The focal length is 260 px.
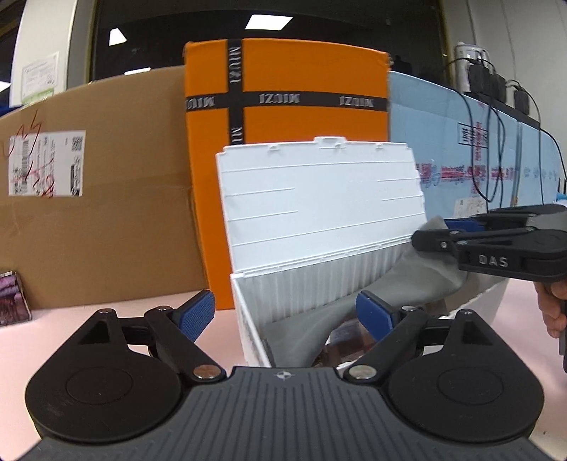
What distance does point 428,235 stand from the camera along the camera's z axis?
196 mm

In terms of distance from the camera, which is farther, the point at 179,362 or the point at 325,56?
the point at 325,56

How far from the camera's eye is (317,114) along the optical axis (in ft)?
0.77

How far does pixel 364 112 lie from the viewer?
0.792 feet

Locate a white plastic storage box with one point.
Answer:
[248, 319]

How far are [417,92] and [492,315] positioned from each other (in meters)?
0.29

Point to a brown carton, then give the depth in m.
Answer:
(106,213), 0.260 m

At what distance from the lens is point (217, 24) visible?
2498 mm

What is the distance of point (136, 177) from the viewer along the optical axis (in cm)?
25.9

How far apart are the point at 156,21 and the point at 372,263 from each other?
11.803 ft

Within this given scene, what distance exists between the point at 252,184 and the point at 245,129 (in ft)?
0.20

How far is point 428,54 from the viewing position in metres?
2.21

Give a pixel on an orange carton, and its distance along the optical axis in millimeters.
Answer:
[284, 71], 212 millimeters

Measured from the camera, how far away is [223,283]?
28.8 centimetres

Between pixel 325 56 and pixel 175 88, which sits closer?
pixel 325 56

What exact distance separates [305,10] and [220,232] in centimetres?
359.3

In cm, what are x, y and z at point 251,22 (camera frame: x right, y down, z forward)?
(-43.6, -279.8, 272.1)

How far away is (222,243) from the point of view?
26.8cm

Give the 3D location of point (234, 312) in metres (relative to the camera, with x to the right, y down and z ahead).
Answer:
(-0.059, 0.096, 0.299)

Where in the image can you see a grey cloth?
(301, 333)

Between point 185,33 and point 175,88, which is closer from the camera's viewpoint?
point 175,88
